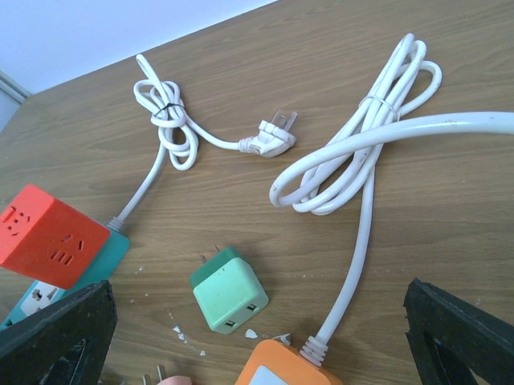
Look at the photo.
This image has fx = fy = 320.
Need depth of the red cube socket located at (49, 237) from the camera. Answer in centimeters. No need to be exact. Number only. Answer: 24
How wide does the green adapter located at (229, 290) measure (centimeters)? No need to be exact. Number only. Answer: 4
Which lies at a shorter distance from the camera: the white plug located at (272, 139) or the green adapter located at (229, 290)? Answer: green adapter
